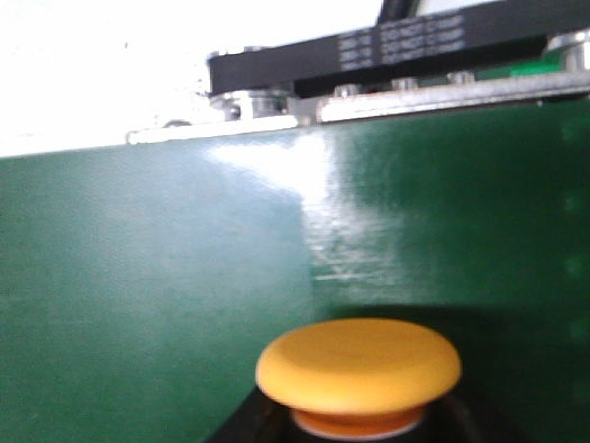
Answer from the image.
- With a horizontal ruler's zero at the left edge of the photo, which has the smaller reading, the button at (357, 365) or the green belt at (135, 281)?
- the green belt
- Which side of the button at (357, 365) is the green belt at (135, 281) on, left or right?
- left
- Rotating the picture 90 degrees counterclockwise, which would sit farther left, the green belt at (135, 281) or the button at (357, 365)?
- the green belt
